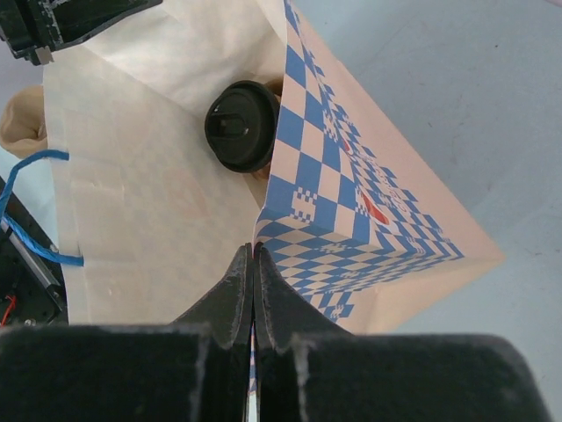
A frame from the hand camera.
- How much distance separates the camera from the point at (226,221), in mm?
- 361 mm
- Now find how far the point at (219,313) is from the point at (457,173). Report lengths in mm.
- 453 mm
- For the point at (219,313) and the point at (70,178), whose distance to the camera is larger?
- the point at (70,178)
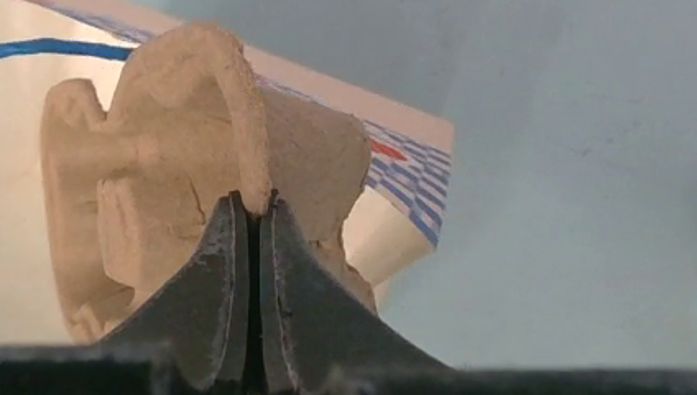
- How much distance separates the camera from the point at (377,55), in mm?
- 587 mm
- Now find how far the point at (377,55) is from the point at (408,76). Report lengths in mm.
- 32 mm
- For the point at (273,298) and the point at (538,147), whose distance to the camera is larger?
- the point at (538,147)
